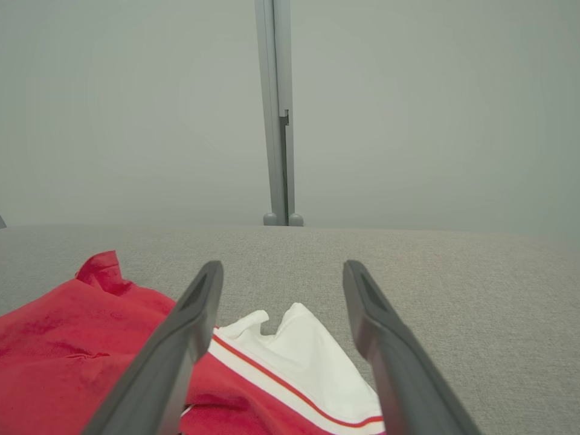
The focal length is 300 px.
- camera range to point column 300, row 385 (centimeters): 19.2
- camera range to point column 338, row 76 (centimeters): 66.8
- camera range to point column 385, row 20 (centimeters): 61.5
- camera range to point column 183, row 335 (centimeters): 7.1
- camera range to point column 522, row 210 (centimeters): 73.6
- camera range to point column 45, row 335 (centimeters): 24.6
